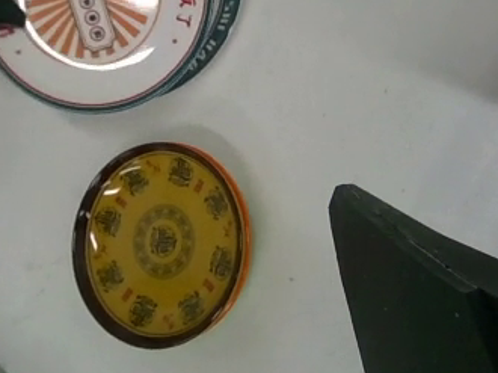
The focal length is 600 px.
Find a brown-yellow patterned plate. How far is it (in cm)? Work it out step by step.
Pixel: (162, 234)
Endpoints: (161, 144), (161, 348)
Size in pixels = 348 - 144 = 204 px
Real size ≈ 14.9 cm
Distance = focal length · real size / size in pixels = 600 · 14.9 / 204 = 43.8 cm
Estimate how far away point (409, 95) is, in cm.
40.9
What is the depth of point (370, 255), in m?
0.12
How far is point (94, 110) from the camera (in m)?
0.47
